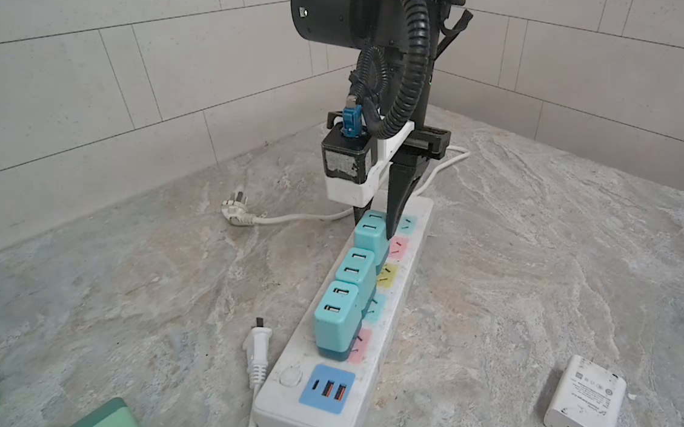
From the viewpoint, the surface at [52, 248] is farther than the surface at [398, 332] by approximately 13.6 cm.
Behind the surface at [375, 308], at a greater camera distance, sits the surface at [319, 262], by 9.8 cm.
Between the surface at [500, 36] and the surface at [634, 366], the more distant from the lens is the surface at [500, 36].
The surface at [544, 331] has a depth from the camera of 36.5 cm.
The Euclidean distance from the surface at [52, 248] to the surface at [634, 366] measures 62.0 cm.
